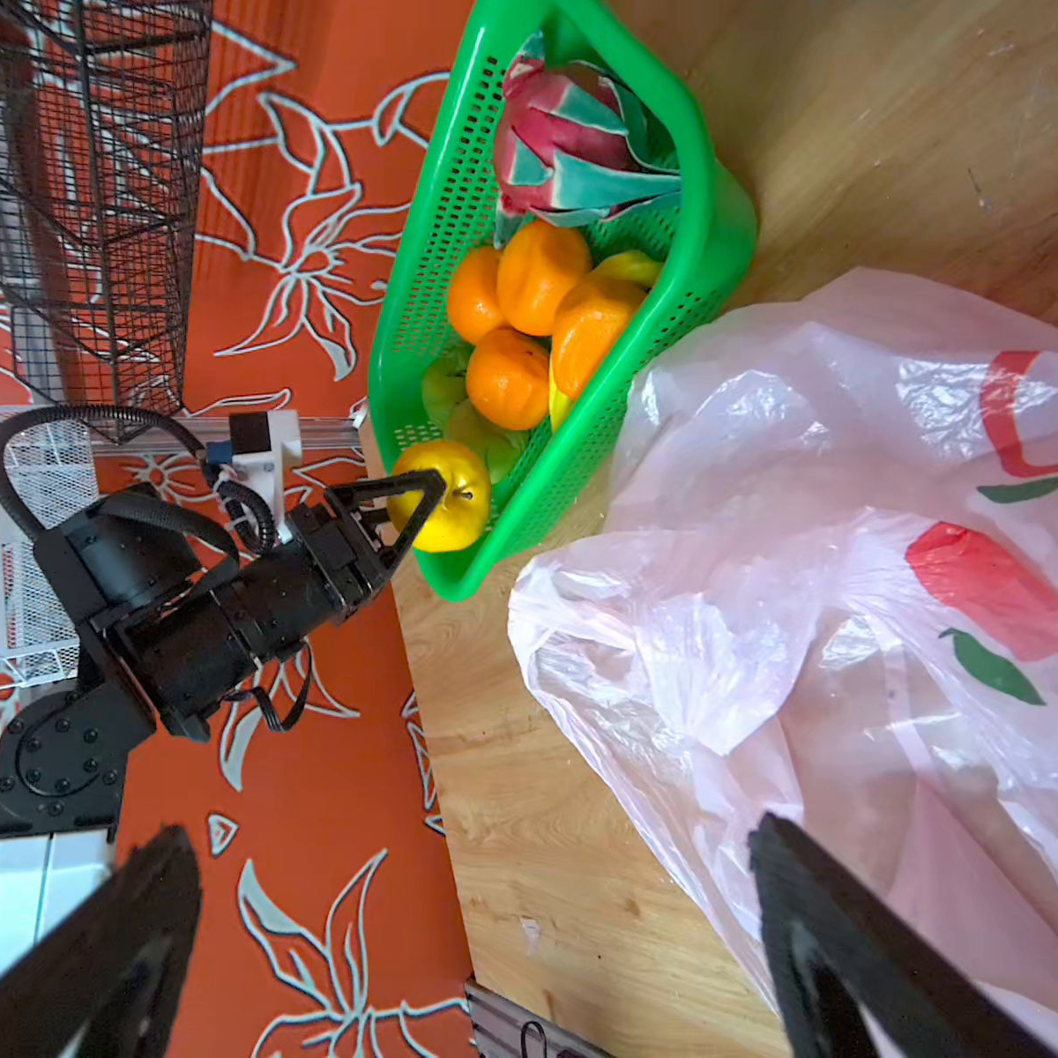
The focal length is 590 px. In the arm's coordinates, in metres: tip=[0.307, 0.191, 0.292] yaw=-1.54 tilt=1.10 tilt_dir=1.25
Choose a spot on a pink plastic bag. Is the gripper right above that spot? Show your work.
Pink plastic bag: pixel (935, 642)
Going straight down, the gripper lands at: (994, 640)
Gap right in the picture ≈ -0.018 m
Gap up in the picture ≈ -0.007 m
Picture right, in the arm's axes = (cos(yaw), sin(yaw)) = (cos(-1.54), sin(-1.54)) = (0.031, -1.000)
Picture up, in the arm's axes = (-sin(yaw), cos(yaw)) = (1.000, 0.031)
Move = gap right × picture right + gap up × picture up = -0.018 × (0.031, -1.000) + (-0.007) × (1.000, 0.031) = (-0.008, 0.018) m
Goal = tip + move = (0.307, 0.191) + (-0.008, 0.018) = (0.299, 0.209) m
Length of the move = √((-0.008)² + 0.018²) = 0.01970 m
Lined up (within 0.02 m)? 0.01970 < 0.02, so yes
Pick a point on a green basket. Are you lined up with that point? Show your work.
Green basket: pixel (715, 210)
Going straight down, the gripper lands at: (994, 640)
Gap right in the picture ≈ -0.117 m
Gap up in the picture ≈ 0.147 m
Picture right, in the arm's axes = (cos(yaw), sin(yaw)) = (cos(-1.54), sin(-1.54)) = (0.031, -1.000)
Picture up, in the arm's axes = (-sin(yaw), cos(yaw)) = (1.000, 0.031)
Move = gap right × picture right + gap up × picture up = -0.117 × (0.031, -1.000) + 0.147 × (1.000, 0.031) = (0.143, 0.122) m
Goal = tip + move = (0.307, 0.191) + (0.143, 0.122) = (0.450, 0.313) m
Length of the move = √(0.143² + 0.122²) = 0.188 m
Lined up (within 0.02 m)? 0.188 ≥ 0.02, so no
